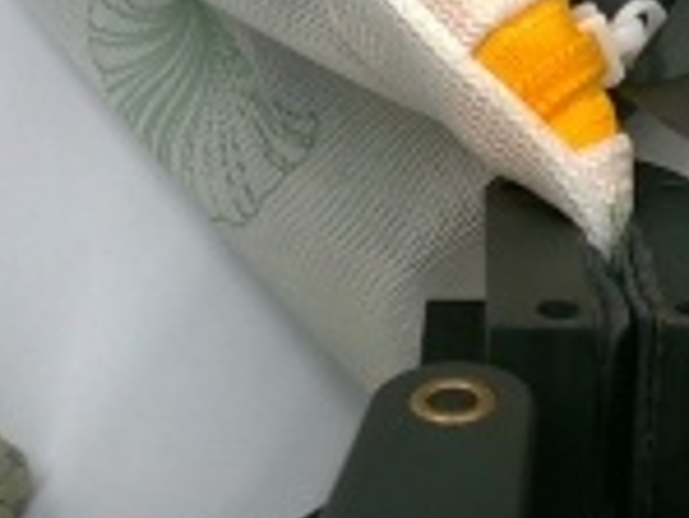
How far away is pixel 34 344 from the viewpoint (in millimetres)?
151

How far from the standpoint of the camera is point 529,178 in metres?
0.094

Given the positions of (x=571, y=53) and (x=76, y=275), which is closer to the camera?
(x=571, y=53)

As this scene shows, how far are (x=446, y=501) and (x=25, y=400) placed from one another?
0.099 m

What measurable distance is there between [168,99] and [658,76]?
86 millimetres

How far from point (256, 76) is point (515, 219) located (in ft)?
0.185

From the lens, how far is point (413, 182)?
0.118m

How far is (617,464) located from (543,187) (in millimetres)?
27

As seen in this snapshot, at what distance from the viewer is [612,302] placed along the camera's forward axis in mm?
84

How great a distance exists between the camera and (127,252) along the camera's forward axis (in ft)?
0.516

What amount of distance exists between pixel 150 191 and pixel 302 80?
0.042 meters

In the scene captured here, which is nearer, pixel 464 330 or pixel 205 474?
pixel 464 330

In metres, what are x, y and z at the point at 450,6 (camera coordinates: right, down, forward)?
(0.009, -0.022, 0.087)

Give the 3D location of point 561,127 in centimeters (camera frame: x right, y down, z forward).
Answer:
(2.0, -1.2, 9.0)

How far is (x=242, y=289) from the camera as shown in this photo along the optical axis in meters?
0.150

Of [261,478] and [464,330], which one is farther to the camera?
[261,478]

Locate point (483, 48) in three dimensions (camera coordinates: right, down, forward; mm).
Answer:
(12, -18, 87)

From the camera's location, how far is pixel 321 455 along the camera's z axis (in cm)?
13.6

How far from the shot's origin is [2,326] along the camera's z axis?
154 mm

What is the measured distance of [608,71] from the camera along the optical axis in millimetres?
91

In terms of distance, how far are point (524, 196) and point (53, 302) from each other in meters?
0.082
